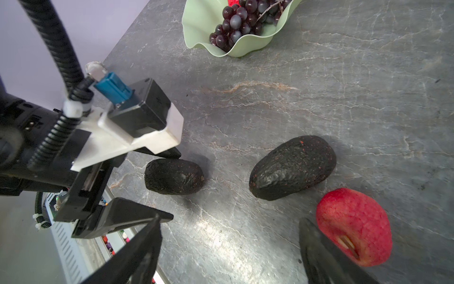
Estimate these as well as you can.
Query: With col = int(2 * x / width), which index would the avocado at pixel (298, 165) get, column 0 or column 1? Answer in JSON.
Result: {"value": "column 1"}
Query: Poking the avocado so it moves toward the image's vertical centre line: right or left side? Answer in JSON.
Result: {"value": "right"}
